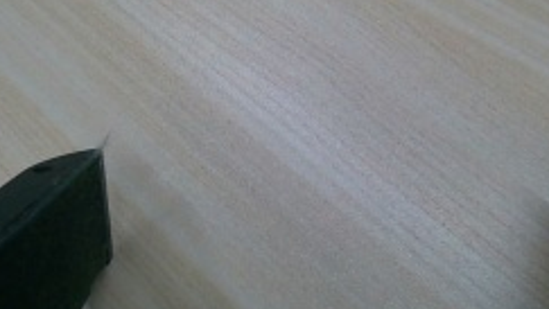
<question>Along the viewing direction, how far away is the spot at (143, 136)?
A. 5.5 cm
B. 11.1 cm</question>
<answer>B.</answer>
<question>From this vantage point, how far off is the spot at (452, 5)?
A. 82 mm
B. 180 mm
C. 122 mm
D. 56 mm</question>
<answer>C.</answer>
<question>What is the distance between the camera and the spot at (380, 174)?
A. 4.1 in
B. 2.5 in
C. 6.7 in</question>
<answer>A.</answer>
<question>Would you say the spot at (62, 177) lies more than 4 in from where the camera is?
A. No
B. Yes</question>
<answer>A.</answer>
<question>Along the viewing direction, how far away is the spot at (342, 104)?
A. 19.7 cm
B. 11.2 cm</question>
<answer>B.</answer>
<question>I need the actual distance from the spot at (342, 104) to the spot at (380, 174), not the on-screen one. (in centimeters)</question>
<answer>1.9 cm</answer>
